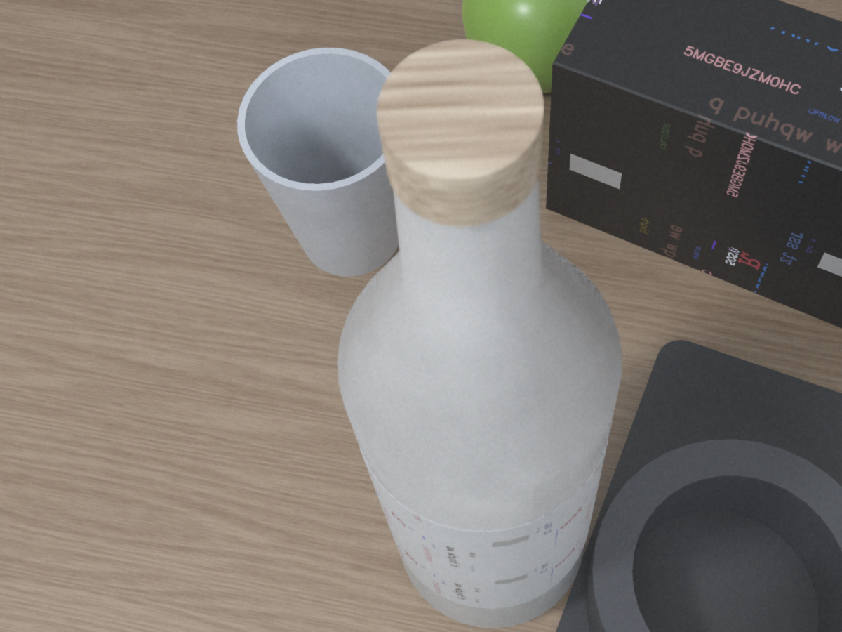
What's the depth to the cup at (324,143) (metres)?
0.526
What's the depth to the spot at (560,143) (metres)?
0.494
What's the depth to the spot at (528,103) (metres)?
0.211
